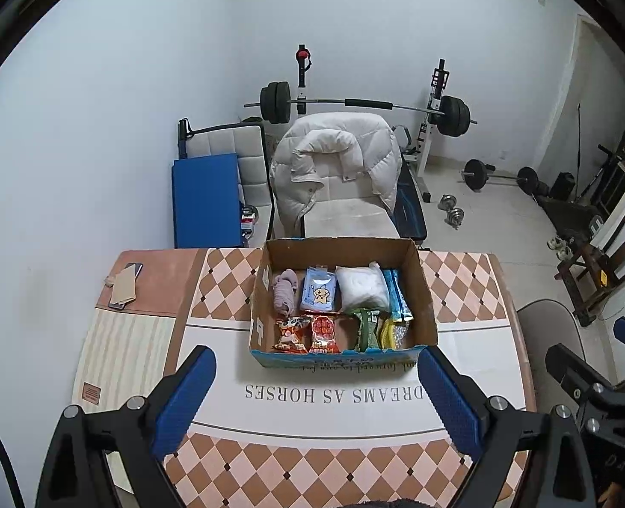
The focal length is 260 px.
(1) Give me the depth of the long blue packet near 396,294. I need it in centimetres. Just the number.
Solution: 51.5
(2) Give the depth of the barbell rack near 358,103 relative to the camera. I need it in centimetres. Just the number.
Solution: 152.8
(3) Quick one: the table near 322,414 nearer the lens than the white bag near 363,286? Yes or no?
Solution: Yes.
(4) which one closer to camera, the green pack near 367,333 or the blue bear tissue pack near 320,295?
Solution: green pack
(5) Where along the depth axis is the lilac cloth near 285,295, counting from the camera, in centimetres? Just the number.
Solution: 52.7
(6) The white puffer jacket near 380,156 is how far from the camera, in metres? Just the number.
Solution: 1.044
